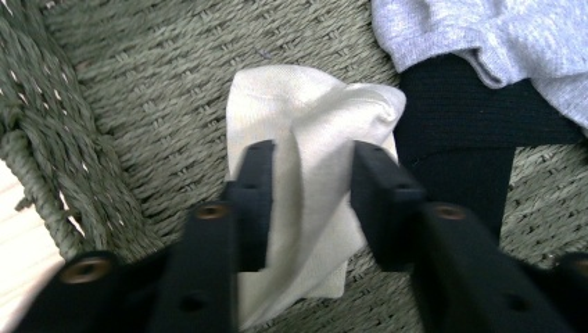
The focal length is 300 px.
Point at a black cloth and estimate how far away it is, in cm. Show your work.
Pixel: (466, 122)
Edges: (403, 73), (511, 166)
Size in the image = sqrt((511 - 403)**2 + (166 - 73)**2) = 143 px
Real size ~ 7.5 cm
Depth = focal length * real size / size in the image = 300 * 7.5 / 143 = 15.7 cm
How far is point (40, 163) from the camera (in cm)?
10.1
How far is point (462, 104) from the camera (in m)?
0.151
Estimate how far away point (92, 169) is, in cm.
12.8
